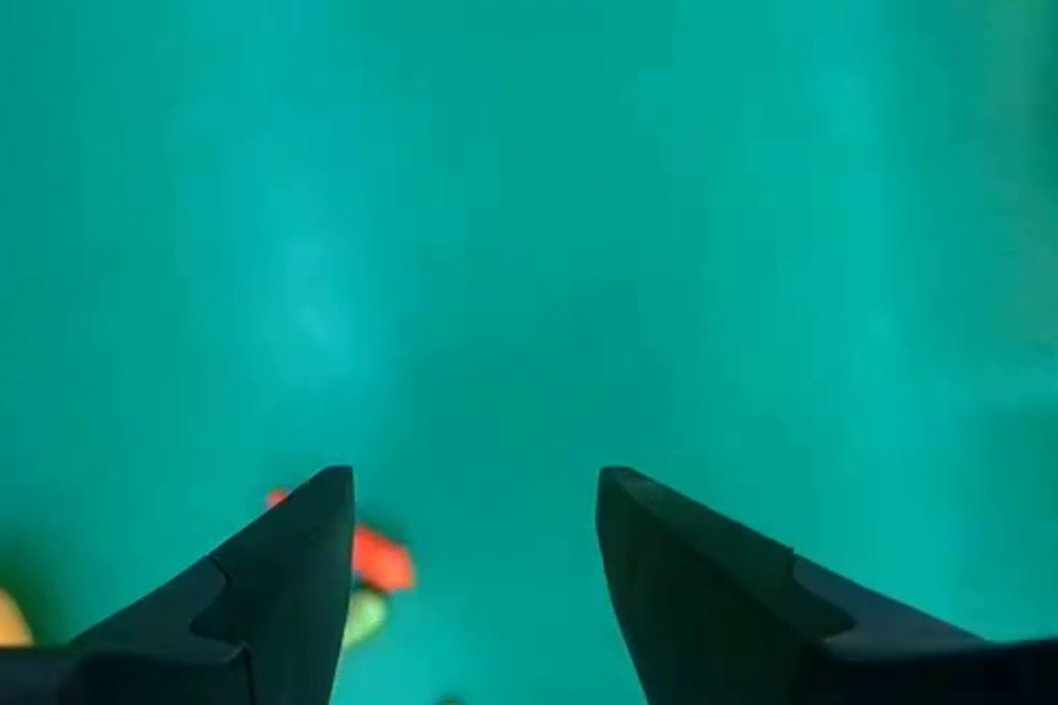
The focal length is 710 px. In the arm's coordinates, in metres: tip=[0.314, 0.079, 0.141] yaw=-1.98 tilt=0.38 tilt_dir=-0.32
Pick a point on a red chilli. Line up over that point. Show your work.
Red chilli: at (373, 556)
Going straight down, the gripper lands at: (469, 442)
Error right in the image ≈ -0.034 m
Error up in the image ≈ -0.039 m
Image right, in the arm's axes = (cos(yaw), sin(yaw)) = (cos(-1.98), sin(-1.98)) = (-0.398, -0.917)
Image up, in the arm's axes = (-sin(yaw), cos(yaw)) = (0.917, -0.398)
Move = error right × image right + error up × image up = -0.034 × (-0.398, -0.917) + (-0.039) × (0.917, -0.398) = (-0.022, 0.047) m
New position = tip + move = (0.314, 0.079) + (-0.022, 0.047) = (0.292, 0.126) m
Distance to move = √((-0.022)² + 0.047²) = 0.052 m
Lined up before moving (within 0.02 m)? 0.052 ≥ 0.02, so no
